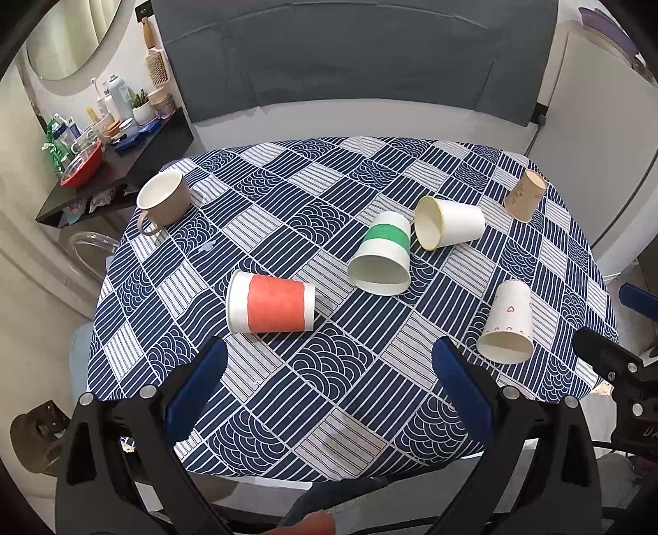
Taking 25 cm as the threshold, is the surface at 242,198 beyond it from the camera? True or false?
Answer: True
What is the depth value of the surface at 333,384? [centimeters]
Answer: 26.1 cm
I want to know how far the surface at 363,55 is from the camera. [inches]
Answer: 19.2 in
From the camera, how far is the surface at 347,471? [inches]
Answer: 8.1 in
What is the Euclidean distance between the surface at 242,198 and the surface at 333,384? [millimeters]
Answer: 333 mm
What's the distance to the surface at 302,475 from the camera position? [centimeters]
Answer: 20.5 cm
